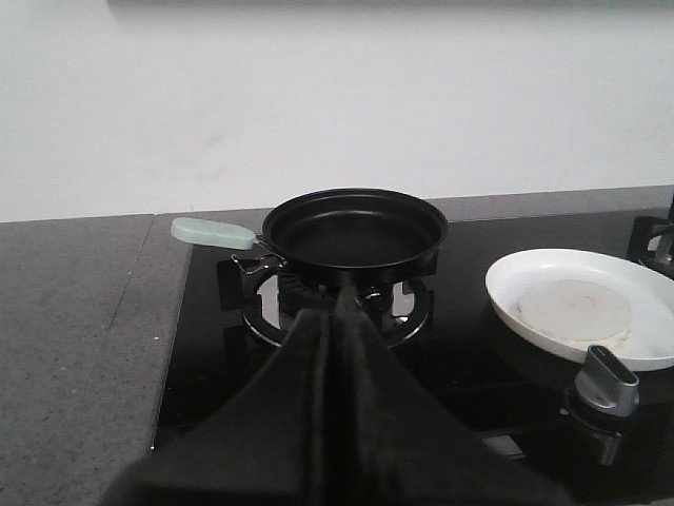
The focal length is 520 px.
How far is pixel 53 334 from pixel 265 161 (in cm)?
35.0

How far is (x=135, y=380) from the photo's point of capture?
1.346ft

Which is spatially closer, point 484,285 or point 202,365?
point 202,365

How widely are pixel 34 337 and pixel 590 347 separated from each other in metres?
0.460

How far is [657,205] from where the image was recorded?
76.4 cm

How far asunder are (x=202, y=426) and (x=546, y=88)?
0.772 metres

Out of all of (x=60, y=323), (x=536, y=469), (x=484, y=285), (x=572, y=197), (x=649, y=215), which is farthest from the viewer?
(x=572, y=197)

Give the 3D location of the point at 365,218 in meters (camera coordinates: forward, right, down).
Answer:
(0.533, 0.029, -0.011)

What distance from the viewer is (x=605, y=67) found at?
739 mm

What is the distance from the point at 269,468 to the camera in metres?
0.058

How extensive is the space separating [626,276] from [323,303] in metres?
0.318

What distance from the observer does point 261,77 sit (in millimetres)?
664

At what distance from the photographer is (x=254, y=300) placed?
18.62 inches

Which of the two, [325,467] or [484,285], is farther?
[484,285]

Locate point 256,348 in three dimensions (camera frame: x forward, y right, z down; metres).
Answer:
(0.442, -0.070, 0.101)

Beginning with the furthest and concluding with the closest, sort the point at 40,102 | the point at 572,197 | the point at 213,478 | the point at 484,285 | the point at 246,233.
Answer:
the point at 572,197
the point at 40,102
the point at 484,285
the point at 246,233
the point at 213,478

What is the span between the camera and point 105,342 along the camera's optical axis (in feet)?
1.489

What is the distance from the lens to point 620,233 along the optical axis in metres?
0.660

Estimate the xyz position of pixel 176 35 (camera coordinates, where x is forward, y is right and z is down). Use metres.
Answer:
(0.625, -0.194, -0.233)

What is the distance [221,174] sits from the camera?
712 mm

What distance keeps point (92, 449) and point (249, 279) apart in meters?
0.177

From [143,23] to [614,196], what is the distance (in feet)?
2.310

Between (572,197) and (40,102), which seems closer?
(40,102)
